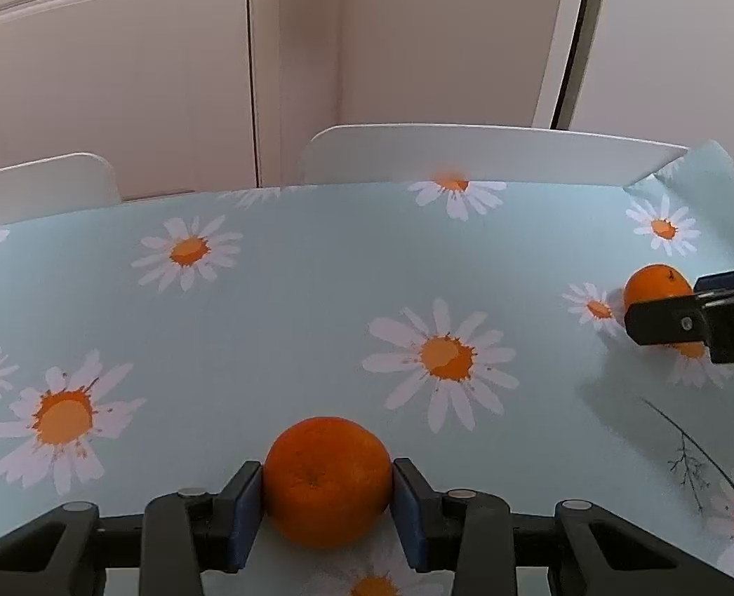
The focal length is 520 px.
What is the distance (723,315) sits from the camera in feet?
0.475

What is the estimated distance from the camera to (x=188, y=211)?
0.873 feet

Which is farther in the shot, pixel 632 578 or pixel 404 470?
pixel 404 470

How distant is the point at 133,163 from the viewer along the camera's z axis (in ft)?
3.760

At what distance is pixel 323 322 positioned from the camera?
0.221m

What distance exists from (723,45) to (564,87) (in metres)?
0.172

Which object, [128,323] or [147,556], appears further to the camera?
[128,323]

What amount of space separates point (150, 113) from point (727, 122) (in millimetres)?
1097

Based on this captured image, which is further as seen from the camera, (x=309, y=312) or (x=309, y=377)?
(x=309, y=312)

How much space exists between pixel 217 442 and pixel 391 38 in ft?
2.265

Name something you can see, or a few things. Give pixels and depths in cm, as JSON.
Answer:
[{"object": "white door", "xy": [90, 23], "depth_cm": 88.0}, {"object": "daisy-print tablecloth", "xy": [264, 317], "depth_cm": 21.9}, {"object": "orange", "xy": [328, 479], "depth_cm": 12.9}]

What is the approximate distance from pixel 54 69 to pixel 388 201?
1.043 meters

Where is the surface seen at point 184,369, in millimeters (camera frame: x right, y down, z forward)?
(-72, 28, 196)

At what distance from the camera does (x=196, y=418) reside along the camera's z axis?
0.594 feet

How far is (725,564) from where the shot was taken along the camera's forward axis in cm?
14.8

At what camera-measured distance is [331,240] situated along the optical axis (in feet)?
0.846

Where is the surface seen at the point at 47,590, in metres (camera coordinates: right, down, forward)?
(-0.046, 0.041, 0.056)

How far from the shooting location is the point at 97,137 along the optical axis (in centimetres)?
107.2
